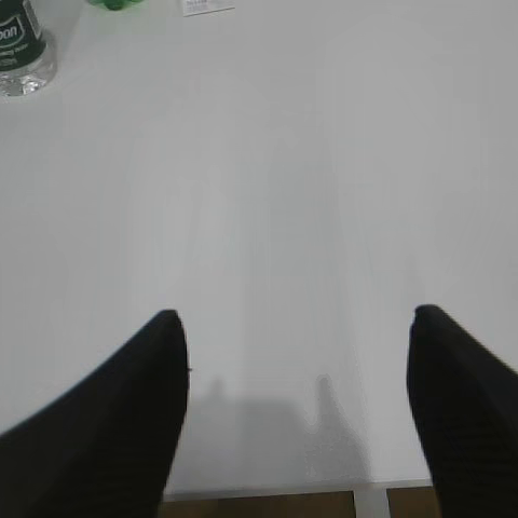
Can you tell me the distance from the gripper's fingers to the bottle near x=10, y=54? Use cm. 35.2 centimetres
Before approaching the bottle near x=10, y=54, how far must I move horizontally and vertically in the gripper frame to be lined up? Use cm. left by 19.4 centimetres, then up by 3.7 centimetres
